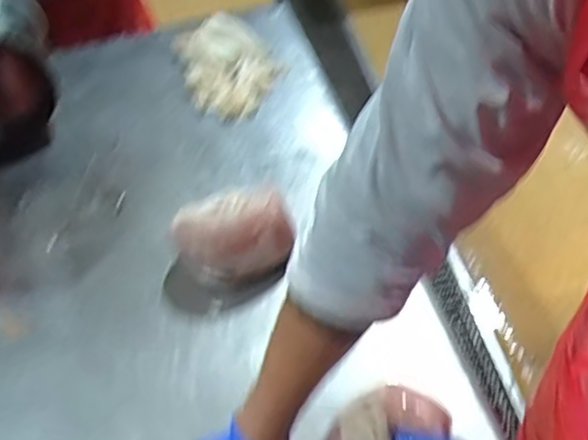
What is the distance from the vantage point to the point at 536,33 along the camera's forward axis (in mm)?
307

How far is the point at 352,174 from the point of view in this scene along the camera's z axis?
420 mm

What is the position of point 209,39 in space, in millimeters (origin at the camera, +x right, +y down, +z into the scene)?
(-162, -347, 1171)

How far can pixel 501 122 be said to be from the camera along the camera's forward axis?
0.35m

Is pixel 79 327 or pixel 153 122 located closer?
pixel 79 327

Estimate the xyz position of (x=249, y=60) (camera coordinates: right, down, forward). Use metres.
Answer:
(-0.086, -0.309, 1.171)

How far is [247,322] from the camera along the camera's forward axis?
30.59 inches

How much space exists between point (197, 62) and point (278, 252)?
52.0cm

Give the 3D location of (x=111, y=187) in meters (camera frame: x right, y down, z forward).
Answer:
(-0.287, -0.052, 0.965)

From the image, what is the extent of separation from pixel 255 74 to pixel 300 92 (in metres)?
0.10

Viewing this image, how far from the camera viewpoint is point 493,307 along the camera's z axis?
1.53 meters

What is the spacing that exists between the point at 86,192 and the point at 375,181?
678 mm

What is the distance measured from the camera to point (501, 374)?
1470 millimetres

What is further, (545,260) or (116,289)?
(545,260)

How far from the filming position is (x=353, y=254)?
0.44 m

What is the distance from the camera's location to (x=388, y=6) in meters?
2.79

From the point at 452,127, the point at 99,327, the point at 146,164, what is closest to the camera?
the point at 452,127

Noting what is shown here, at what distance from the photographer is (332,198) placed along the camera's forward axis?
17.64 inches

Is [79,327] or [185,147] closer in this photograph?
[79,327]

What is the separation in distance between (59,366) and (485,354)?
107.9 centimetres

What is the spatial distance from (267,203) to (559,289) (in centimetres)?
110.4

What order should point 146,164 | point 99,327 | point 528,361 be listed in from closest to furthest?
point 99,327 < point 146,164 < point 528,361

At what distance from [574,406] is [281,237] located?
1.318 ft
